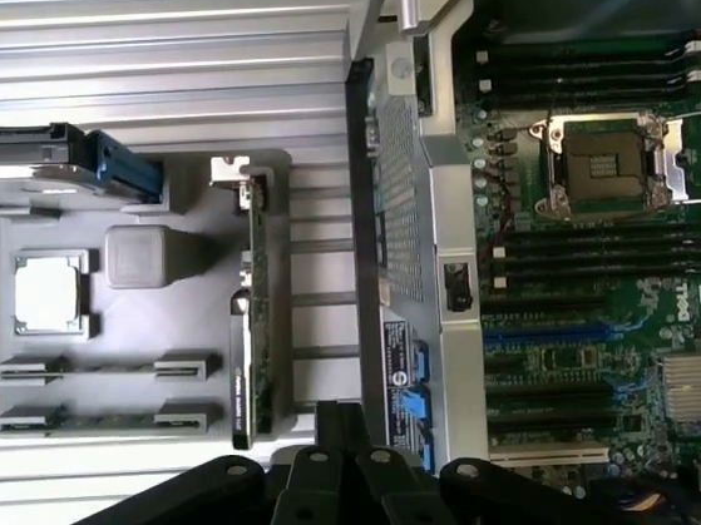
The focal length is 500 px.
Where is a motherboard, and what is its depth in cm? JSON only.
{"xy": [579, 133], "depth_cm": 35.3}
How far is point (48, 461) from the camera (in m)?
0.364
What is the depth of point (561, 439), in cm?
34.2
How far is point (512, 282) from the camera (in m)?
0.348
